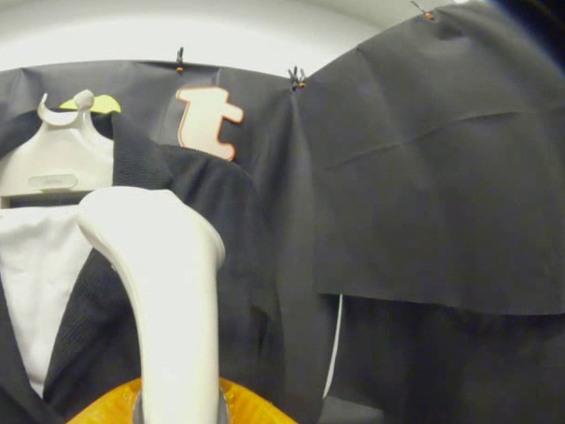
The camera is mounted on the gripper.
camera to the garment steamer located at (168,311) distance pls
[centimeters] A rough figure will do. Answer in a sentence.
From the lens, the garment steamer located at (168,311) is about 9 cm away.

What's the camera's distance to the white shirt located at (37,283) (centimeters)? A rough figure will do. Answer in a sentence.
The camera sees the white shirt located at (37,283) at a depth of 17 cm.

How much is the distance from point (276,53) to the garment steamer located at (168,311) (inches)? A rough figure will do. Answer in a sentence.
As the crow flies, point (276,53) to the garment steamer located at (168,311) is 44 in.

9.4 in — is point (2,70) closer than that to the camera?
no

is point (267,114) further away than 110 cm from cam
no

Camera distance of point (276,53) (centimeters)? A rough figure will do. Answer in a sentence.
The distance from the camera to point (276,53) is 95 cm.

